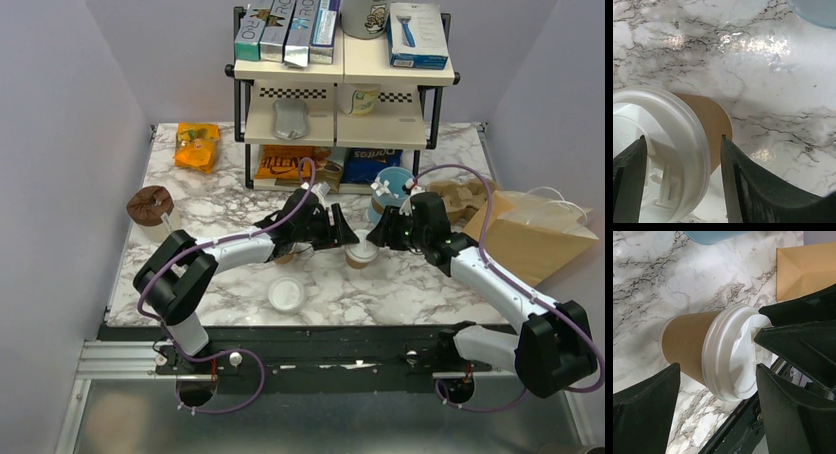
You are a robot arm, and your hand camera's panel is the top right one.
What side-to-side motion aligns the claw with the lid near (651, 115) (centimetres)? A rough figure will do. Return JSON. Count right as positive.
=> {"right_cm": -2}
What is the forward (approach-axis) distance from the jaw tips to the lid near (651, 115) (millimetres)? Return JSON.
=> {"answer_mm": 13}
